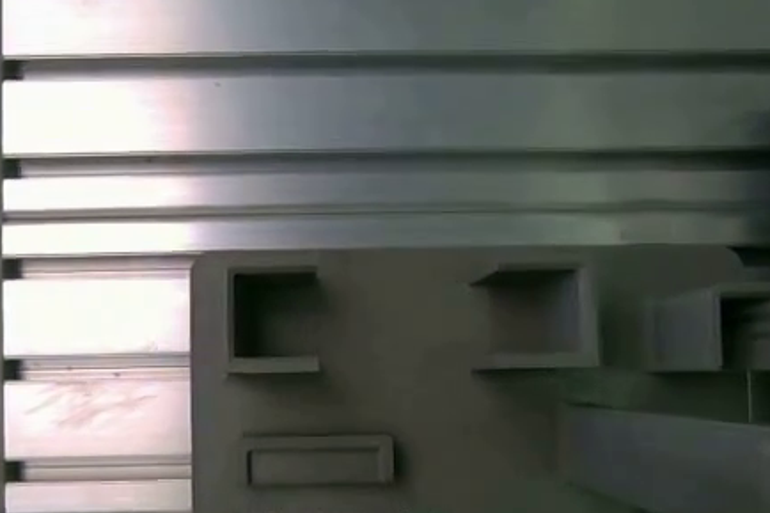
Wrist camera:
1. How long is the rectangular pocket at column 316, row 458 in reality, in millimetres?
It comes to about 54 millimeters.
